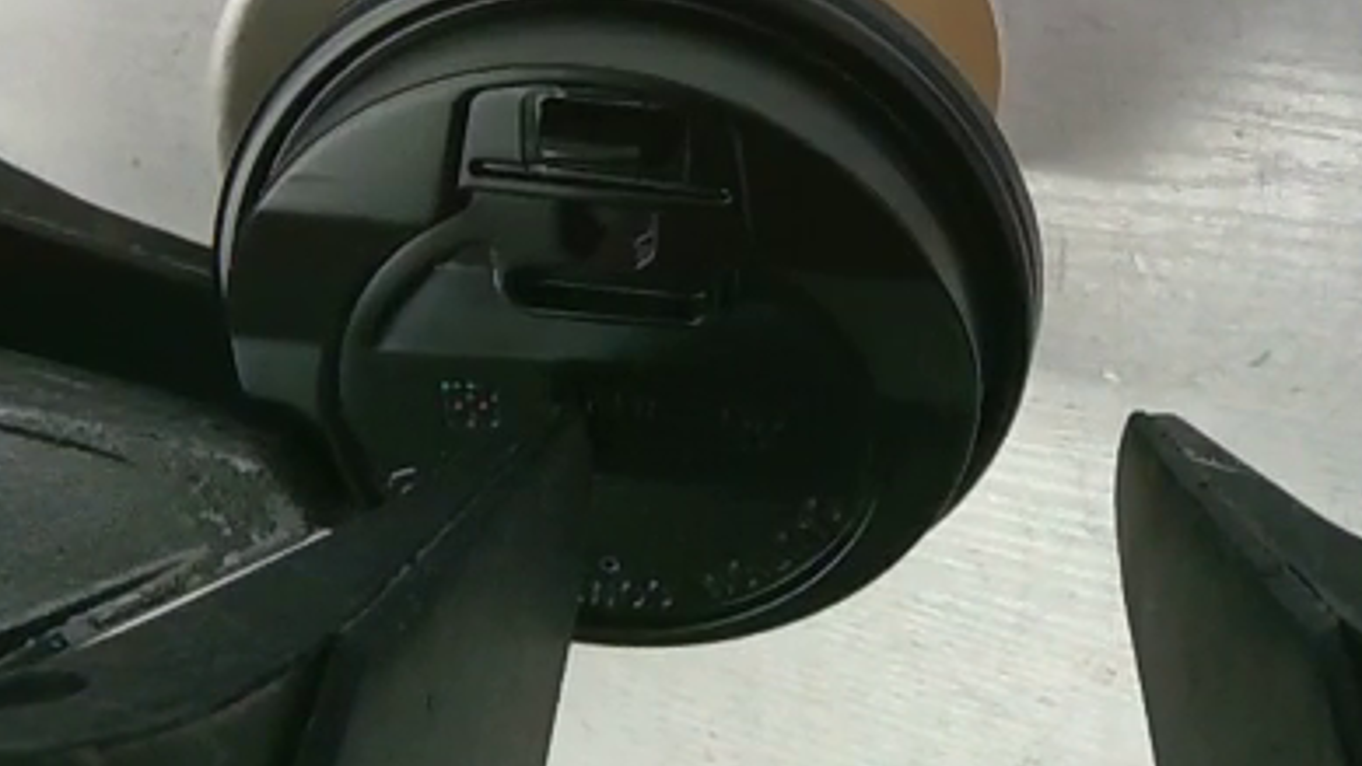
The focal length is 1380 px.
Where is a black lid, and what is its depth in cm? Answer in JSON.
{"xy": [621, 166], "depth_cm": 12.5}
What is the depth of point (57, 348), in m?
0.165
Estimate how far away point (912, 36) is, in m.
0.137
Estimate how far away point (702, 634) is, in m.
0.162
